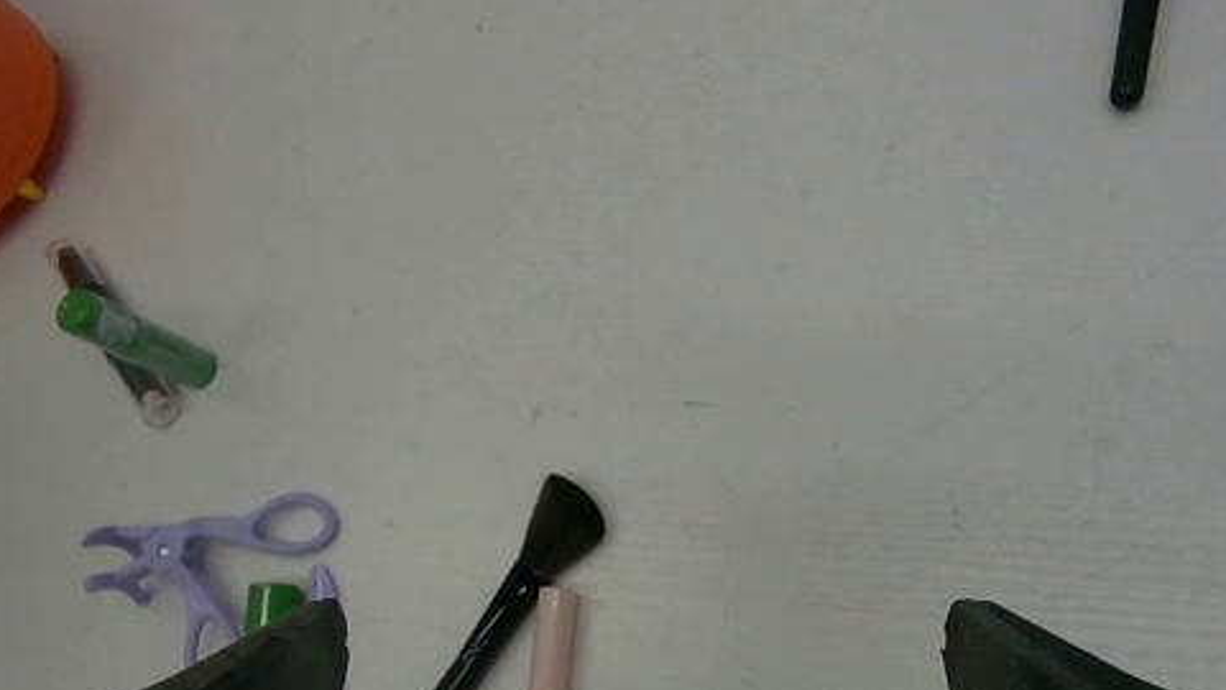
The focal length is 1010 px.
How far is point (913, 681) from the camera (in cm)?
30.5
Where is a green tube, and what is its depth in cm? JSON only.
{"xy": [85, 315], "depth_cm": 37.8}
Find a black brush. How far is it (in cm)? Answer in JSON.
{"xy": [568, 525], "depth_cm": 34.8}
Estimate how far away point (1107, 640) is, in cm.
29.0
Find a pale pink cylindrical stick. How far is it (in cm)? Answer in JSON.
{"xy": [555, 609], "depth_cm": 34.1}
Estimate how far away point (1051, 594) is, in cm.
29.9
